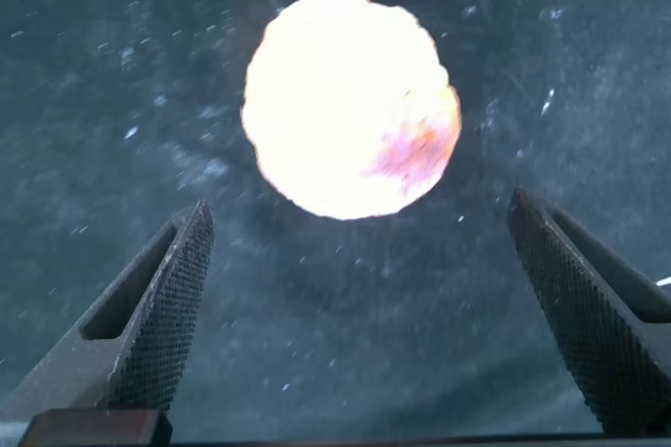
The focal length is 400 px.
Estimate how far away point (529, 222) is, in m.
0.104
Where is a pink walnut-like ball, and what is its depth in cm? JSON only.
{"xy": [351, 111], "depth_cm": 11.8}
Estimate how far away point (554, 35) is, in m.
0.168
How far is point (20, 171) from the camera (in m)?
0.152
